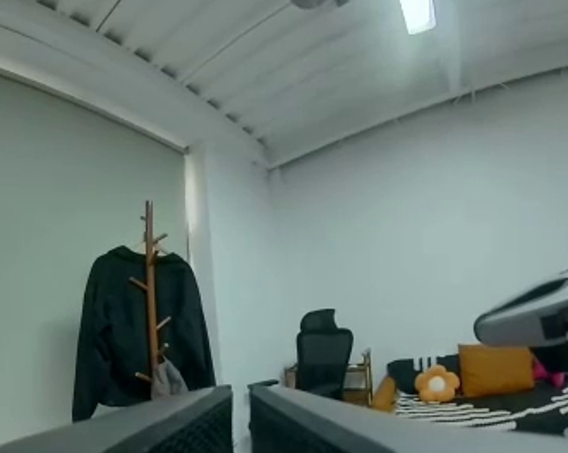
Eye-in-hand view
Which of the spot at (143, 95) and the spot at (234, 215) is at the greater distance from the camera?

the spot at (234, 215)

Of the spot at (385, 237) and the spot at (169, 359), which one is farther from the camera?

the spot at (385, 237)

How far is it from the spot at (450, 120) over to the spot at (143, 95)? Answer in m.

approximately 2.57 meters

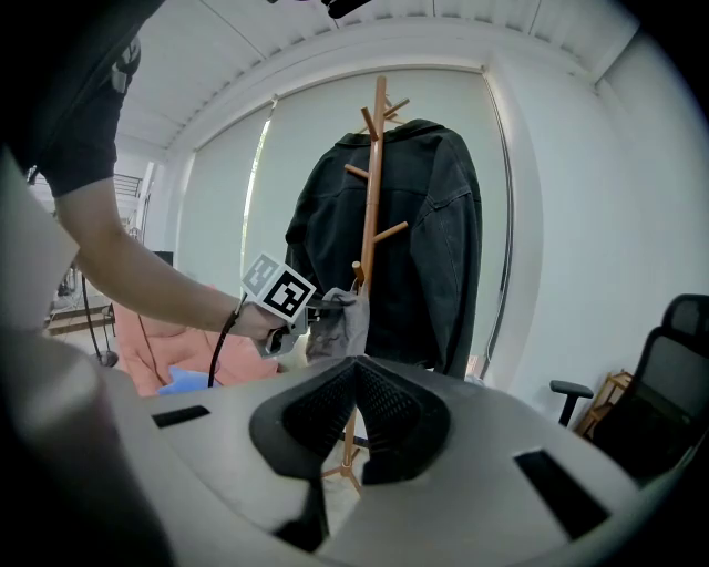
Which of the spot at (285, 213) and the spot at (373, 176) is at the greater distance from the camera?

the spot at (285, 213)

Of the spot at (453, 331) and the spot at (286, 131), which one is farther from the camera?

the spot at (286, 131)

How far is it from the spot at (341, 306) over to the spot at (373, 176)? Answer in m.

approximately 0.33 meters

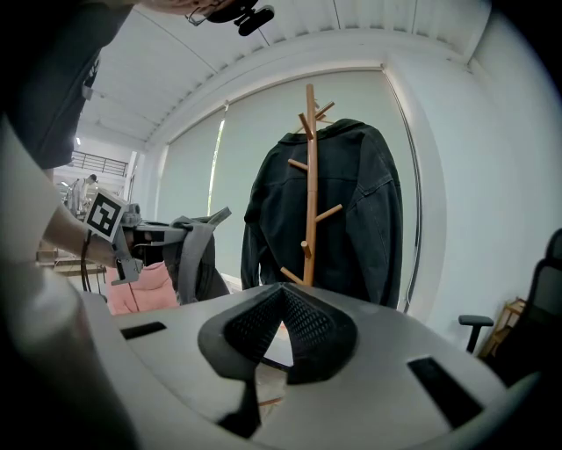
Which of the spot at (167, 279) and the spot at (169, 199) is at the greater distance from the camera?

the spot at (169, 199)

Of the spot at (349, 174) and the spot at (284, 205), which one is farther from the camera?

the spot at (284, 205)

How far is it from the spot at (348, 155) over to the spot at (167, 279)? Answer in m.

approximately 1.33 meters

